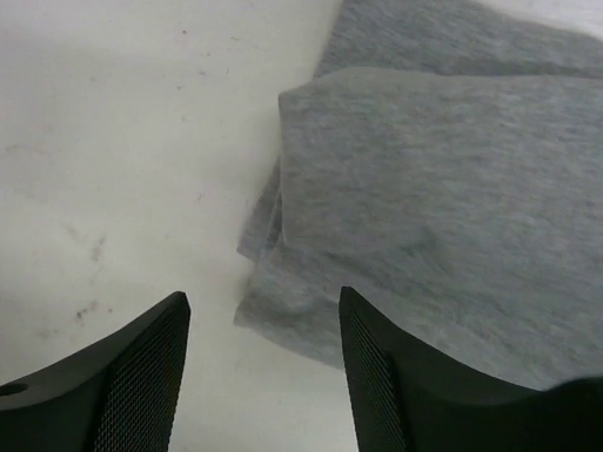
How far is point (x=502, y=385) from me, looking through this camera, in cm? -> 7.4
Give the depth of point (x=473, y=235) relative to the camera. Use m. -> 0.205
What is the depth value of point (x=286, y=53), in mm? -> 235
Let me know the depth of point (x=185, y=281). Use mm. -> 270
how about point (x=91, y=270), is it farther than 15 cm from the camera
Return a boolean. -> true
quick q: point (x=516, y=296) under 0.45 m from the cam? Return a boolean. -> true
